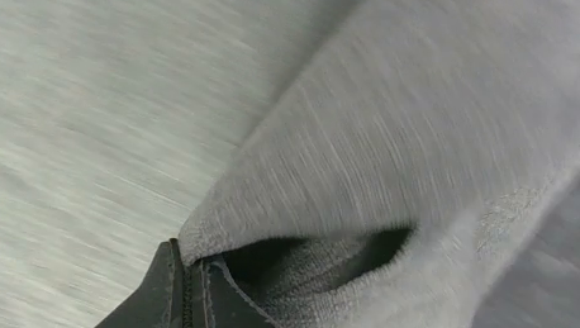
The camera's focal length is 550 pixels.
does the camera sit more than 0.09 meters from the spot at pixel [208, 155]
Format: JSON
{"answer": true}
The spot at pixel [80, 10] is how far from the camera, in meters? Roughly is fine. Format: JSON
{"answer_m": 0.18}
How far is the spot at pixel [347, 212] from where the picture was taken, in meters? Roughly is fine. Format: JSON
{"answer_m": 0.18}
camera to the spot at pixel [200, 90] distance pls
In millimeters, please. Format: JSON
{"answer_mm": 194}
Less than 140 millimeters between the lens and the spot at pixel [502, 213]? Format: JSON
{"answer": false}
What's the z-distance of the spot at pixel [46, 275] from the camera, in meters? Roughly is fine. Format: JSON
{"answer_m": 0.20}
